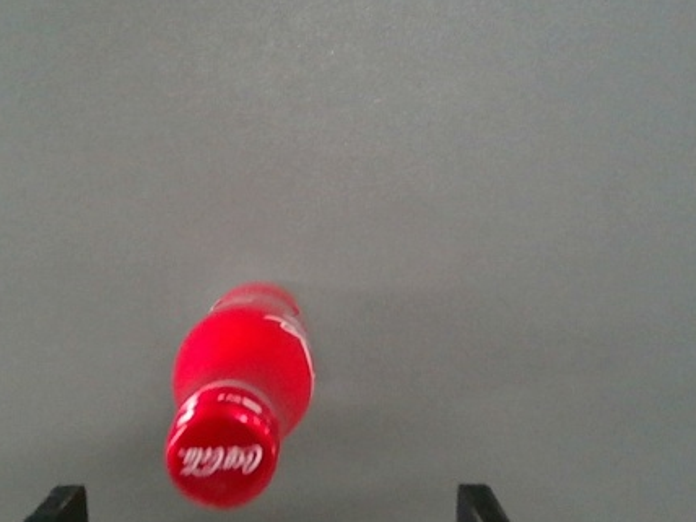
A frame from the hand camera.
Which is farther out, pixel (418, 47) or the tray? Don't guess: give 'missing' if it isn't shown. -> missing
How far is pixel (366, 368) from me, looking through this camera (millimetres)? Just the number. -> 343
Locate the bottle with one point. Don't guess: give 'missing' if it isn't shown. -> (236, 405)
